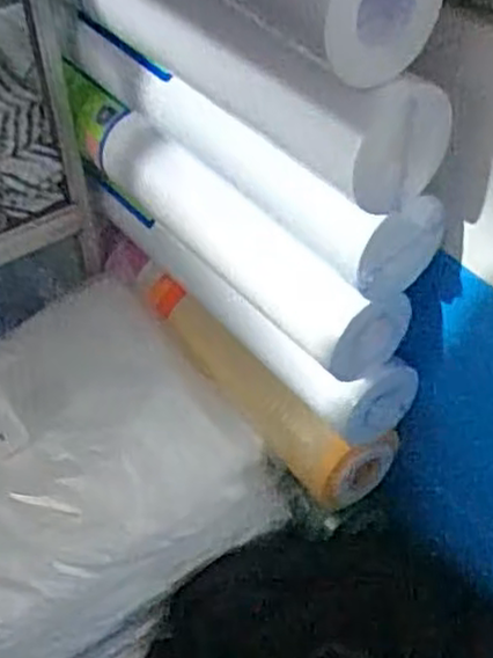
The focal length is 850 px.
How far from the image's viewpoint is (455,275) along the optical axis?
44.2 centimetres

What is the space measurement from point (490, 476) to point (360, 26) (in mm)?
304

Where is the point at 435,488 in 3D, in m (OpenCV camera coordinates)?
(0.125, 0.105, 0.544)

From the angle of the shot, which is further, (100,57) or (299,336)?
(100,57)

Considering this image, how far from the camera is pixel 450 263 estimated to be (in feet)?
1.441

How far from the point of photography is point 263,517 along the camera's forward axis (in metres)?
0.566

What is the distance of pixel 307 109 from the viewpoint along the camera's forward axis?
0.381 meters

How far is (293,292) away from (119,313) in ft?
0.607

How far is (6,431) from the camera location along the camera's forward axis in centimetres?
57.2

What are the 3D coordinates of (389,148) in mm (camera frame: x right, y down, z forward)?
(62, -77, 365)

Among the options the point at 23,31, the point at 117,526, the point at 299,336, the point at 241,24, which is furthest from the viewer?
the point at 23,31

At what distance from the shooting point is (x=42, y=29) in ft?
1.950

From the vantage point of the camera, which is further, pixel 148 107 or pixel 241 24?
pixel 148 107

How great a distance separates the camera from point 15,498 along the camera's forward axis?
545 millimetres

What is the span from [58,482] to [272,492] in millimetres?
138

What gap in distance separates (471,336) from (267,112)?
0.542ft

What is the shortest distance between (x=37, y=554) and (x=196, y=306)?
0.205 metres

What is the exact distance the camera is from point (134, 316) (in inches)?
24.11

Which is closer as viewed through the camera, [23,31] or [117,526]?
[117,526]

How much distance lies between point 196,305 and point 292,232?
181 millimetres

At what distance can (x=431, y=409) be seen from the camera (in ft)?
1.693

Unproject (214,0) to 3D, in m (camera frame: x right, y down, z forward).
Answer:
(-0.013, -0.148, 0.400)

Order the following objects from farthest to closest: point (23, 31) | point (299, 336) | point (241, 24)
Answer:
1. point (23, 31)
2. point (299, 336)
3. point (241, 24)
